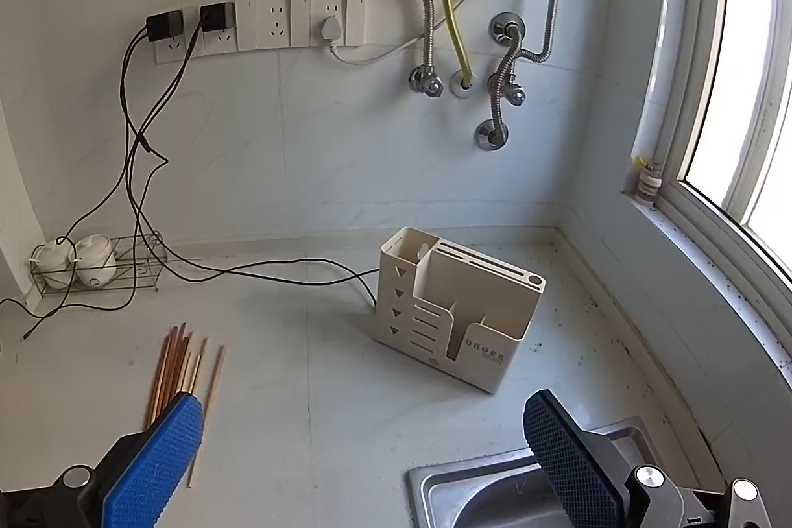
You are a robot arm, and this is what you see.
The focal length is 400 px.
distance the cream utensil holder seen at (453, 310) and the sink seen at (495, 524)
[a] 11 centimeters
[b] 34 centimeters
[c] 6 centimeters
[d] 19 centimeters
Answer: [b] 34 centimeters
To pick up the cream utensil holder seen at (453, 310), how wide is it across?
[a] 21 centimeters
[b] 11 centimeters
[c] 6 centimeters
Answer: [a] 21 centimeters
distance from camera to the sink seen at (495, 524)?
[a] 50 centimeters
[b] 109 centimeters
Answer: [a] 50 centimeters
